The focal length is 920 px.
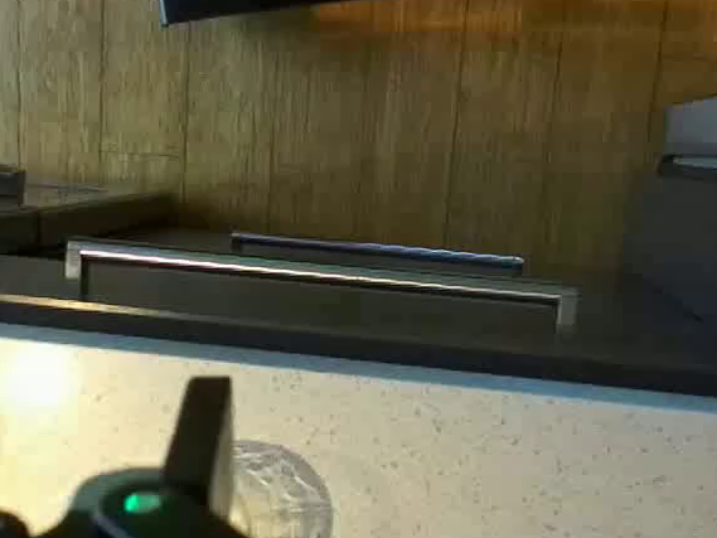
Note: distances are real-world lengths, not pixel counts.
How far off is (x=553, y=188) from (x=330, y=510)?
973 millimetres

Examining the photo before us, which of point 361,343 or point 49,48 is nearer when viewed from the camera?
point 361,343

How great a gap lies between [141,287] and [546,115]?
93.5 cm

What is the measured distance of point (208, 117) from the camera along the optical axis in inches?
58.15

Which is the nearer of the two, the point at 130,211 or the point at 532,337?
the point at 532,337

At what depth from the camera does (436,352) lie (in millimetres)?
545

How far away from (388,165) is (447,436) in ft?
3.157

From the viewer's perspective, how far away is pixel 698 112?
1.175 metres

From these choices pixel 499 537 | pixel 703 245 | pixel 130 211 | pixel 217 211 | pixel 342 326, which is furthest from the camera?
pixel 217 211

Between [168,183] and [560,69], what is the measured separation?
63.1 centimetres

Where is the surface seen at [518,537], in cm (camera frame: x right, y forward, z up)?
(9.0, 52.0, -15.2)

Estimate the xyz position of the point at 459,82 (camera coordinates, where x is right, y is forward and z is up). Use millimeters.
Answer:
(149, 1417, 278)

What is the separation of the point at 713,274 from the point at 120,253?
22.43 inches

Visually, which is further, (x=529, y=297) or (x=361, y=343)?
(x=529, y=297)

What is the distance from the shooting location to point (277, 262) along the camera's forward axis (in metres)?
0.601

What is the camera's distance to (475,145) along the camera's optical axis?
142.5 cm

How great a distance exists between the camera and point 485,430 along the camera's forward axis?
1.690 feet

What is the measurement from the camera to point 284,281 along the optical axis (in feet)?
1.984

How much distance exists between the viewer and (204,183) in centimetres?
149.2

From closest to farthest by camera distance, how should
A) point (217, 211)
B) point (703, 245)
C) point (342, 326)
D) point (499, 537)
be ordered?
point (499, 537), point (342, 326), point (703, 245), point (217, 211)

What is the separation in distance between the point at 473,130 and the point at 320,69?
25.1cm

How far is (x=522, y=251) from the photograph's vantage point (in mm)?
1438

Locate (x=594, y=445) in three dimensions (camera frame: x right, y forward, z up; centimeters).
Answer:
(12.8, 50.9, -9.7)
